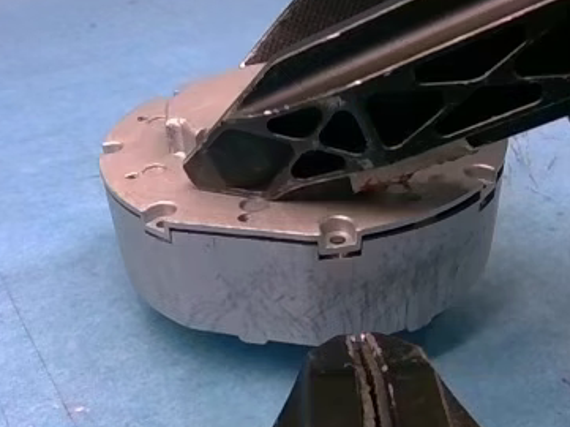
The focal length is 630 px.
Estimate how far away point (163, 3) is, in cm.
43.6
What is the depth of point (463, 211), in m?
0.131
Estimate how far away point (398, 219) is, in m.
0.123
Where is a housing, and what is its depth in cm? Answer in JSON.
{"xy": [303, 258], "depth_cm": 12.5}
